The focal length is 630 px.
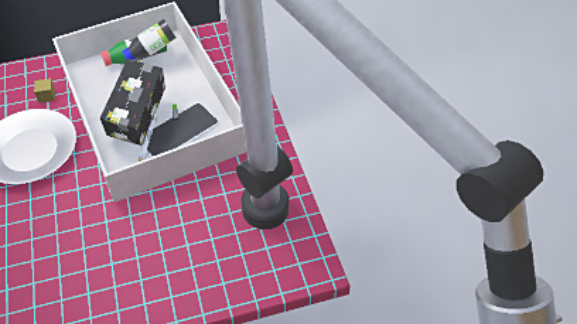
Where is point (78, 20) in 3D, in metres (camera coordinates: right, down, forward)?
(-0.560, -0.378, 1.629)

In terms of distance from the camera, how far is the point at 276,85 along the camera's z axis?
2489 millimetres

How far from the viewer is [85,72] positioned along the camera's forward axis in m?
1.265

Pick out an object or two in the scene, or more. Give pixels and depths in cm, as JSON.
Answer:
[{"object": "plate", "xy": [26, 146], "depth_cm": 114.3}, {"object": "box", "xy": [133, 102], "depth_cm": 109.4}, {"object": "phone", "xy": [181, 129], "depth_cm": 116.5}, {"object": "bottle", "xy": [149, 41], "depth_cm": 121.2}]

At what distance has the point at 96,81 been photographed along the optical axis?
1250mm

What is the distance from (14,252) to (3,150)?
222 mm

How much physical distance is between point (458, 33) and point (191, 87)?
5.777 ft

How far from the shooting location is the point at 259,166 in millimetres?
943

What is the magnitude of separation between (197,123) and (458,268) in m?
1.161

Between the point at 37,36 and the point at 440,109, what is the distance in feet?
4.273

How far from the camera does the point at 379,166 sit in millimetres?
2252

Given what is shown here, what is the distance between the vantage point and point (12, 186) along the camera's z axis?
3.587 ft

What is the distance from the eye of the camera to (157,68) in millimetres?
1126

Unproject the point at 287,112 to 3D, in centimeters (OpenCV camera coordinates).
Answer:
(-0.5, -19.2, 240.2)

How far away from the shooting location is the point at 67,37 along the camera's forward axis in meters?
1.231
